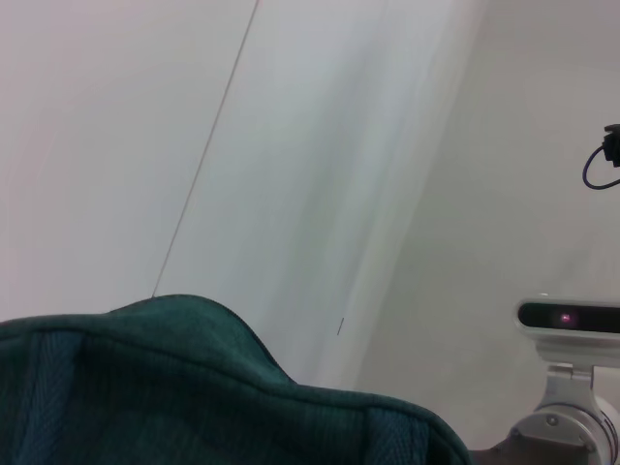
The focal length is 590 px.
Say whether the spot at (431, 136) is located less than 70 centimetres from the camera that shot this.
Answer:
No.
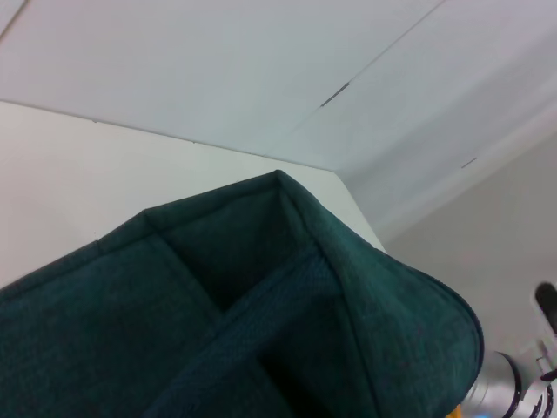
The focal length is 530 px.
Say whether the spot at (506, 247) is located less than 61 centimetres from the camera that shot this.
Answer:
No.
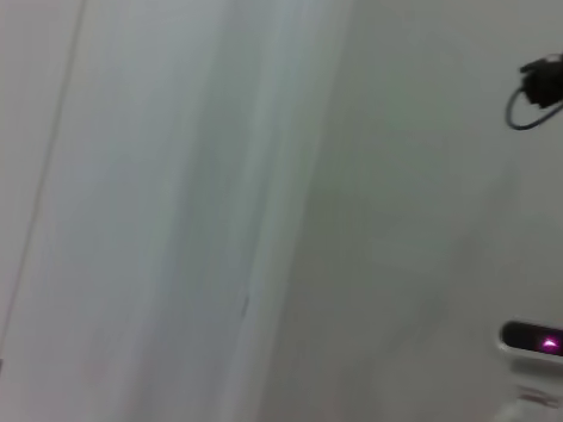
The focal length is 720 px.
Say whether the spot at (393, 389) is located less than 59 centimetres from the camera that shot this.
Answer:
No.
